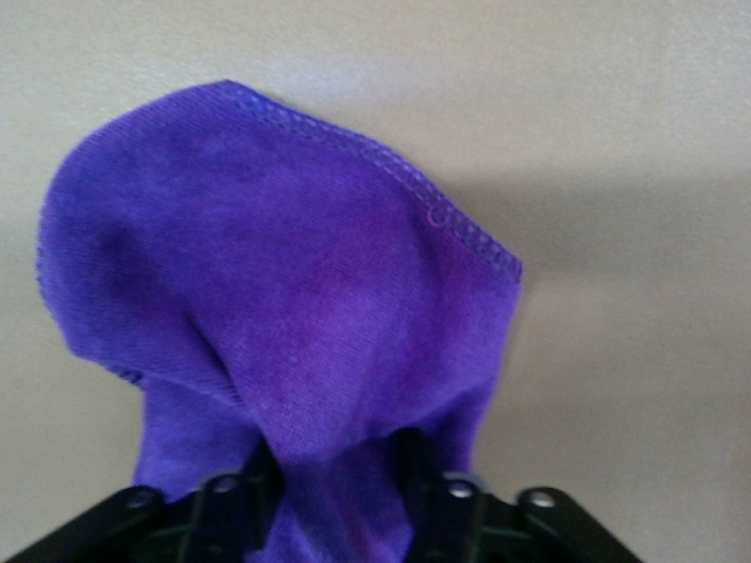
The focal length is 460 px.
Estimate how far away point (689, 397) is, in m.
0.148
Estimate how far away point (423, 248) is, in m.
0.129
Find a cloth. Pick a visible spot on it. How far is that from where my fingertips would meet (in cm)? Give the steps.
Where the fingertips would meet: at (348, 448), depth ~ 16.4 cm
Cloth: at (247, 257), depth ~ 12.5 cm
Ahead = object depth - fingertip depth = 12.5 - 16.4 = -3.9 cm
Right of the fingertips ~ -2.5 cm
Down from the fingertips ~ -6.7 cm
Distance = sqrt(ahead**2 + right**2 + down**2) = sqrt((-3.9)**2 + (-2.5)**2 + (-6.7)**2) = 8.1 cm
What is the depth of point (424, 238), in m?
0.129
